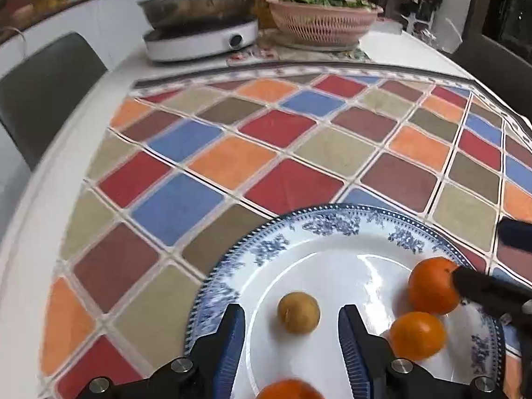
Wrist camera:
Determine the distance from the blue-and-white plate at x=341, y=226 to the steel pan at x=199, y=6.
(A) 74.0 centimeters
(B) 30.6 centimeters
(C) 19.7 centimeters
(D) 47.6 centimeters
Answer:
(D) 47.6 centimeters
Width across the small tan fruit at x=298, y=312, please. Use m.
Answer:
0.026 meters.
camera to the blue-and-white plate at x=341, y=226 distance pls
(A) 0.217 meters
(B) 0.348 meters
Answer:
(A) 0.217 meters
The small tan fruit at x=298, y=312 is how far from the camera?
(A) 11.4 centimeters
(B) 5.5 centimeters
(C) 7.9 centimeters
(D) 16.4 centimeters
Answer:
(D) 16.4 centimeters
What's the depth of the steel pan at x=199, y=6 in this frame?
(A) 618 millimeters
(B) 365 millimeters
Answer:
(B) 365 millimeters
